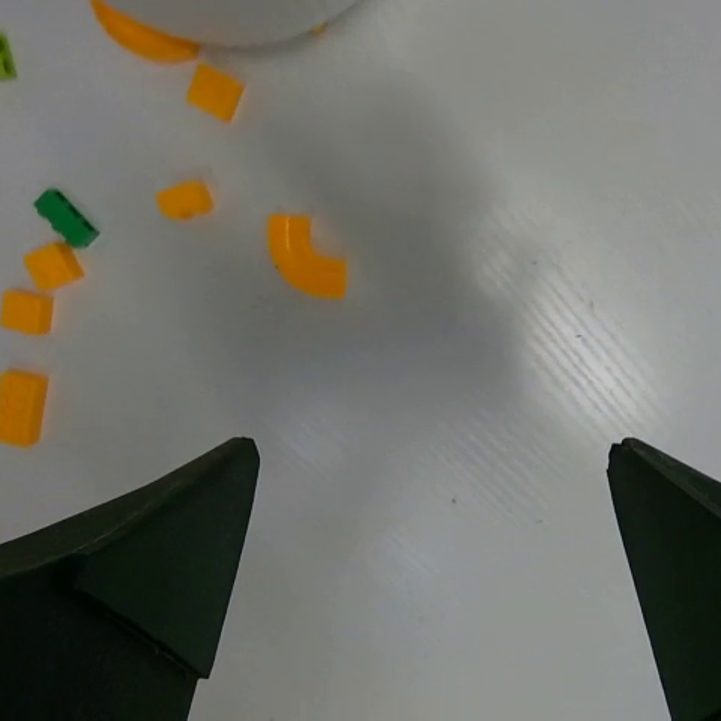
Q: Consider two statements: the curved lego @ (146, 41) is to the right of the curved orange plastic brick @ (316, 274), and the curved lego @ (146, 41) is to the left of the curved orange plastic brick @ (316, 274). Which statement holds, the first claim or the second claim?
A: the second claim
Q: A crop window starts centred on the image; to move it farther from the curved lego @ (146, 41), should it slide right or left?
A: right
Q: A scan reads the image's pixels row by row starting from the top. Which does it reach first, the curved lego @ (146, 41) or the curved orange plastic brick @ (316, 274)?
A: the curved lego
